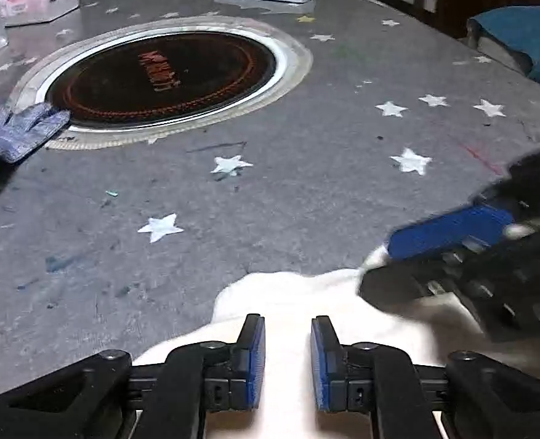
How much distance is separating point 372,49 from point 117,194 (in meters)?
0.314

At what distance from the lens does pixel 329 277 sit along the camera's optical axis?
20.9cm

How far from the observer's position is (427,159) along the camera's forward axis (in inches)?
11.60

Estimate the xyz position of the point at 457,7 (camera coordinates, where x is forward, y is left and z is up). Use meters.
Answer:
(2.153, -1.015, 1.156)

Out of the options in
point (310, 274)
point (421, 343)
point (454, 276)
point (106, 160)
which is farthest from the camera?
point (106, 160)

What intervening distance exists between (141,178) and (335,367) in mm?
214

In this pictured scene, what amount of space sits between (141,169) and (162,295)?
0.114 metres

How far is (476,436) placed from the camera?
0.067m

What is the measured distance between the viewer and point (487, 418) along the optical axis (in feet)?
0.209

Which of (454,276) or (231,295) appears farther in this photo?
(231,295)

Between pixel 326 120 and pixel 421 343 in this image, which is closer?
pixel 421 343

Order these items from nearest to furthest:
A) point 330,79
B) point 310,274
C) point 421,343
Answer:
1. point 421,343
2. point 310,274
3. point 330,79

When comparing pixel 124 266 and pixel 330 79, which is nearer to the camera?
pixel 124 266

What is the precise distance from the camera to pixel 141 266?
0.229m

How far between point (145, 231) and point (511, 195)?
187 millimetres

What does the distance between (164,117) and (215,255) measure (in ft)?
0.545

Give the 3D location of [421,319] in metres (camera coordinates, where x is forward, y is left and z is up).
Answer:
(0.186, -0.065, -0.043)

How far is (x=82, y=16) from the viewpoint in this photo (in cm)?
61.7

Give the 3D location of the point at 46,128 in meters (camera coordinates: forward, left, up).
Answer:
(0.338, 0.183, 0.074)

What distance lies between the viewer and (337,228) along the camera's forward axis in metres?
0.246

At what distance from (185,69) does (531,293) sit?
1.296ft

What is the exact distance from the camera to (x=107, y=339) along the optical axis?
0.639 ft

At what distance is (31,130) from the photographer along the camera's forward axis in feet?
1.096
